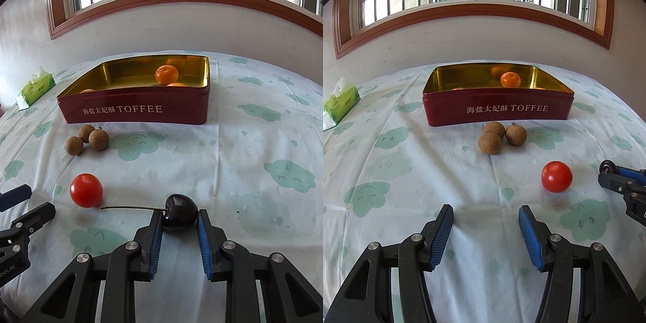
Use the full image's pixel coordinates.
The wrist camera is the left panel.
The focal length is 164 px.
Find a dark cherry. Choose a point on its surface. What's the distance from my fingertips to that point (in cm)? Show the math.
Where the fingertips would meet: pixel (180, 217), depth: about 12.9 cm
Dark cherry: pixel (181, 210), depth: about 11.0 cm
Forward = object depth - fingertip depth = 11.0 - 12.9 = -1.9 cm
Right of the fingertips: about 0.0 cm
Down from the fingertips: about -1.1 cm
Straight-line distance = sqrt(forward^2 + right^2 + down^2) = sqrt((-1.9)^2 + 0.0^2 + (-1.1)^2) = 2.2 cm
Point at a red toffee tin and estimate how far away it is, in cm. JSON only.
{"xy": [138, 109], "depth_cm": 19.1}
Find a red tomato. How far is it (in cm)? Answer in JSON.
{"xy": [86, 190], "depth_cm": 11.9}
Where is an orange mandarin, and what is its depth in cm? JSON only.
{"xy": [166, 74], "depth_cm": 25.2}
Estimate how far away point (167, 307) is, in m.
0.087
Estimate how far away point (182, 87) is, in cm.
16.3
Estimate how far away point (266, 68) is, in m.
0.382
